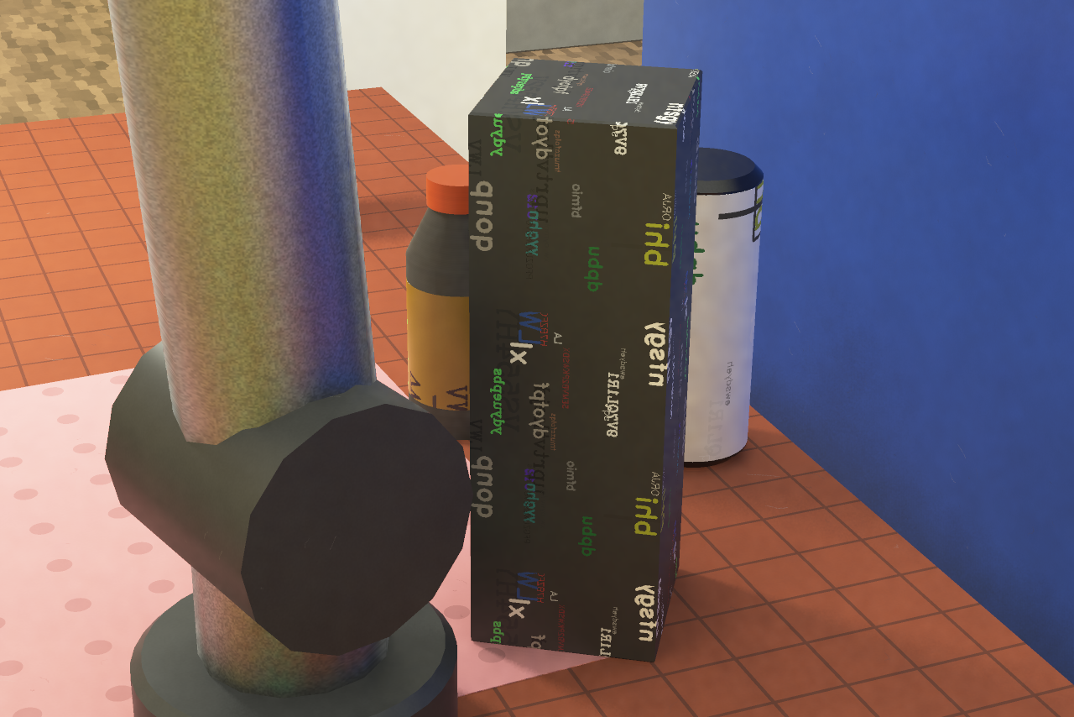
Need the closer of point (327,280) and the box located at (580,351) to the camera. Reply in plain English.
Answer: Point (327,280) sits closer.
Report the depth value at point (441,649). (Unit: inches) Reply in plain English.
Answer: Point (441,649) sits about 24.9 inches away.
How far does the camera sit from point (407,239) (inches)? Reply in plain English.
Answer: I'd estimate 42.9 inches.
